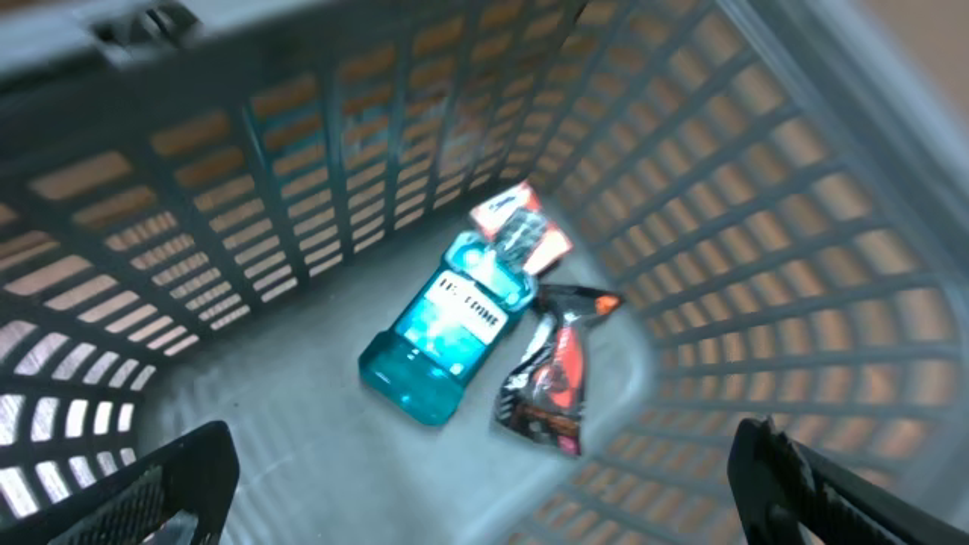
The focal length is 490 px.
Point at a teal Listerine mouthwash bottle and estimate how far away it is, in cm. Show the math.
Location: (421, 358)
Edges: (394, 401), (531, 212)
Span in pixels = sqrt((531 - 394)**2 + (401 - 212)**2) = 233 px
Real span ~ 17.4 cm
Depth = focal length * real span / span in pixels = 490 * 17.4 / 233 = 36.6 cm
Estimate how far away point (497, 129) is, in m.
0.34
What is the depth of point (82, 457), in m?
0.25
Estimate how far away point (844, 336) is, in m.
0.27
